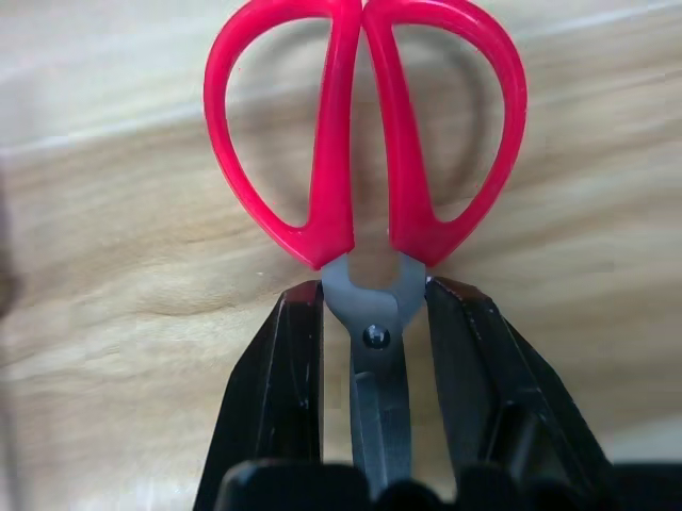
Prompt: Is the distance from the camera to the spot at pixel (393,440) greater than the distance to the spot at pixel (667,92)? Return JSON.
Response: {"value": false}

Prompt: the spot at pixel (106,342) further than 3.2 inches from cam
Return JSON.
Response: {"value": true}

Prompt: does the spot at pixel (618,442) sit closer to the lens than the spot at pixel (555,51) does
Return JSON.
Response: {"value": true}

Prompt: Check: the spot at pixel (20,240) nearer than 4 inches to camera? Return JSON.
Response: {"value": false}

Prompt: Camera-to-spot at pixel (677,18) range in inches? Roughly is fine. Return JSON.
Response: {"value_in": 6}

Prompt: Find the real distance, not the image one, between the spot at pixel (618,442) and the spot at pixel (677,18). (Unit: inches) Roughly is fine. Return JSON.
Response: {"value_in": 6}

